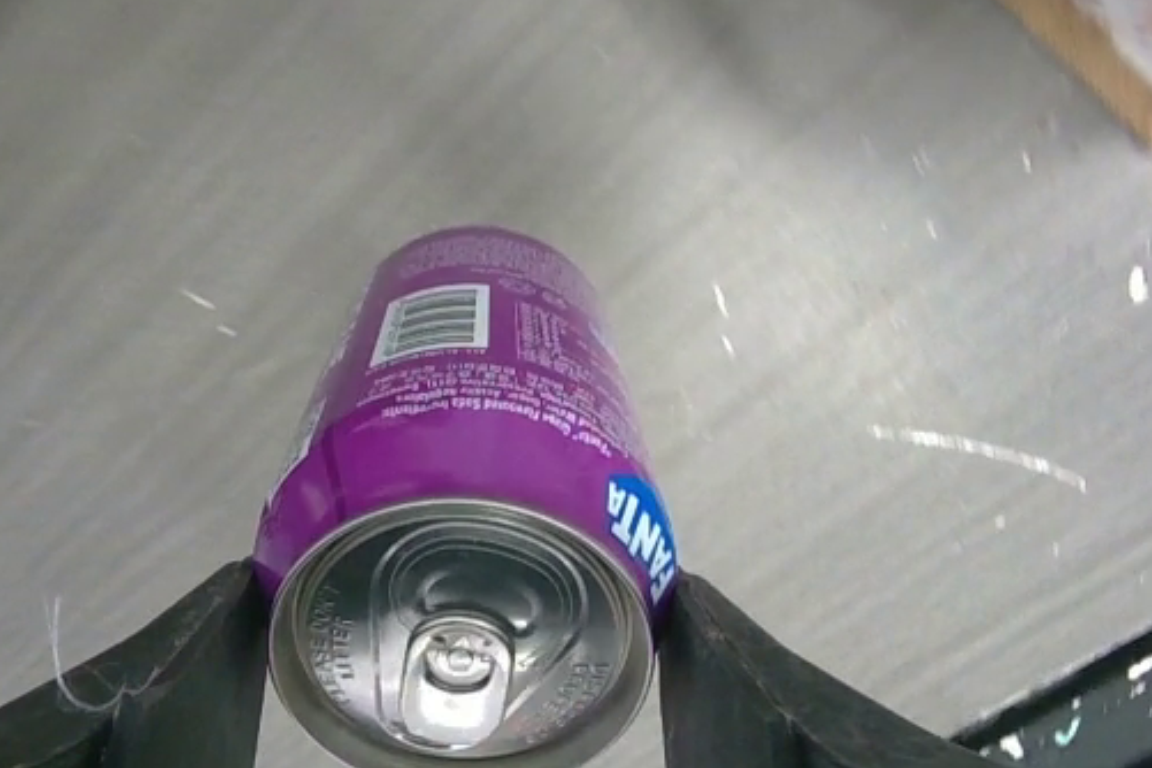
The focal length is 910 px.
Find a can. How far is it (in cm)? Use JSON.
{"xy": [463, 557], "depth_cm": 12.1}
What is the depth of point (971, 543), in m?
0.341
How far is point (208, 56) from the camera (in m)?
0.335
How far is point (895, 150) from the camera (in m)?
0.305
